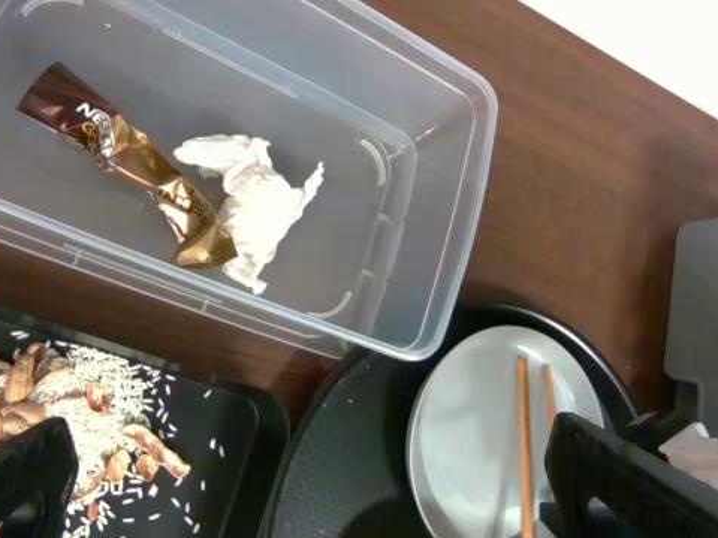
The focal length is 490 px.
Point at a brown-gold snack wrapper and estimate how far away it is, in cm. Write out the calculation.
Pixel: (63, 103)
Edge pixels: (38, 79), (223, 262)
Size in pixels = sqrt((223 - 38)^2 + (262 - 79)^2) = 260 px
Physical size ≈ 14.5 cm
Depth = focal length * physical size / size in pixels = 490 * 14.5 / 260 = 27.3 cm
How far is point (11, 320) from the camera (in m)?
0.28
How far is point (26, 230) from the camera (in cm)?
29.6
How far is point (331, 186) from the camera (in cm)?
37.1
